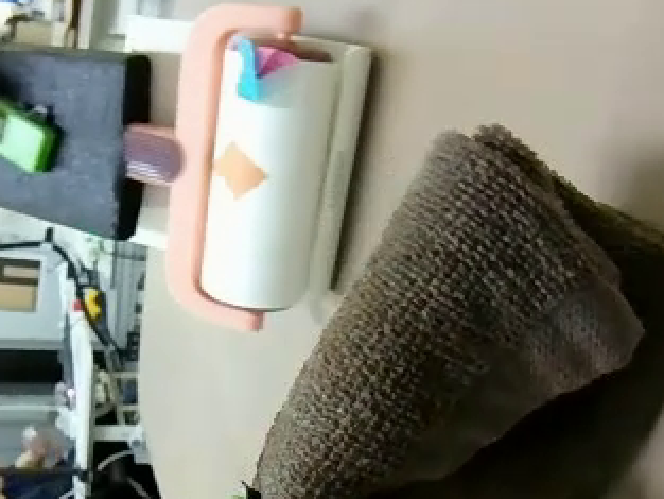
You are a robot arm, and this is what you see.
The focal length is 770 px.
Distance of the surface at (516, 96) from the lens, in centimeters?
Roughly 22.2 cm.
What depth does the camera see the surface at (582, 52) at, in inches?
Roughly 7.7 in.
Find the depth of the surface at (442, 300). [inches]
Roughly 5.2 in.
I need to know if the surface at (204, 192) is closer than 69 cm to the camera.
Yes.
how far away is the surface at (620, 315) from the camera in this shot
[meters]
Roughly 0.140 m.
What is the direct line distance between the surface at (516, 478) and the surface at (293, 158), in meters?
Roughly 0.161 m.
